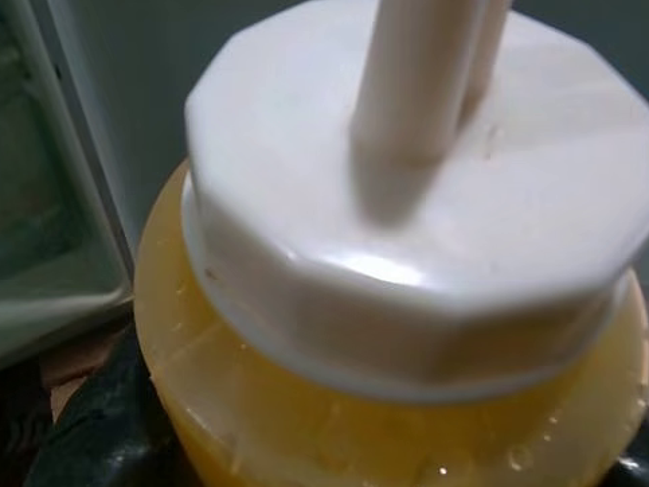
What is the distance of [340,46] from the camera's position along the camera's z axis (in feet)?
0.203

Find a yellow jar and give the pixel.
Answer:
[405,381]

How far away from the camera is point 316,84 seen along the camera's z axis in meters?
0.059

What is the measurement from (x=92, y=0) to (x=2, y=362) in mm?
409

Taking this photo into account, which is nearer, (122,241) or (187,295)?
(187,295)

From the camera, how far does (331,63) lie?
6.1cm

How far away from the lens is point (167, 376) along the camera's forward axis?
0.057m

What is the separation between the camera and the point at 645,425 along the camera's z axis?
0.062 m

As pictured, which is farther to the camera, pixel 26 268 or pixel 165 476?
pixel 26 268

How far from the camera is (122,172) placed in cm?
27.7

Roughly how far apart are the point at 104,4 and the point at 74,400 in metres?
0.210

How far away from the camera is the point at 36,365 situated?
526 millimetres

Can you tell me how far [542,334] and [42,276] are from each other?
1.918 feet

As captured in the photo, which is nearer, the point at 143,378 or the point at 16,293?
the point at 143,378

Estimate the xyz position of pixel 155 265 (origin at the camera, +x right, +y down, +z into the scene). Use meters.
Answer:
(-0.020, 0.003, 0.063)

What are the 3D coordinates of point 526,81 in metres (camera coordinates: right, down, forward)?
(0.023, -0.019, 0.063)

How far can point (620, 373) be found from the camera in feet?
0.207
